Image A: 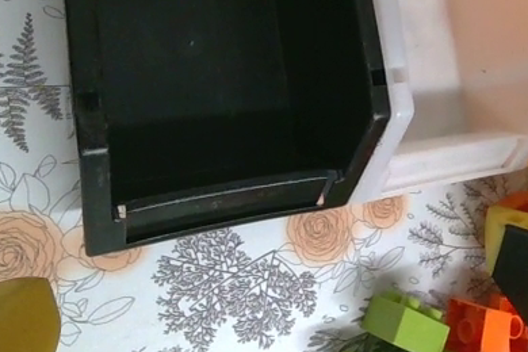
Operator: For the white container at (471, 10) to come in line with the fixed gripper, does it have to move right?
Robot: No
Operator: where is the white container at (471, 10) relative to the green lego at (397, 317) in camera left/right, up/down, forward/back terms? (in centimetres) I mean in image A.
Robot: right by 5.6, up by 16.6 and forward by 5.8
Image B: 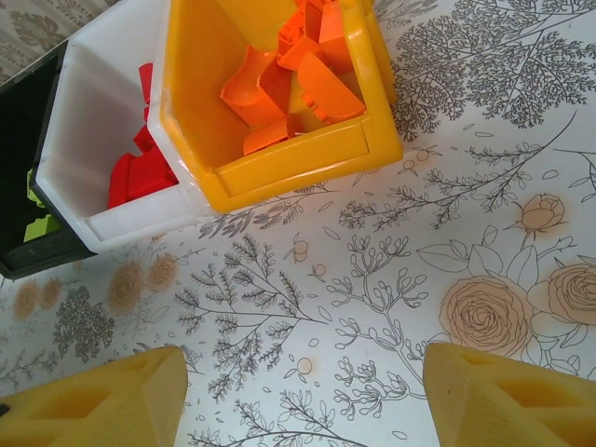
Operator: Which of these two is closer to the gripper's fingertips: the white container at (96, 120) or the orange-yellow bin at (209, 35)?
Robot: orange-yellow bin
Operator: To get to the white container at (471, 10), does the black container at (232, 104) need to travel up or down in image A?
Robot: up
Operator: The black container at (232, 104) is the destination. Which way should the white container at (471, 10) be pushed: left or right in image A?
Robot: left
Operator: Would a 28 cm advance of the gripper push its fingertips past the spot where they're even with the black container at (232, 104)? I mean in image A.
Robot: Yes
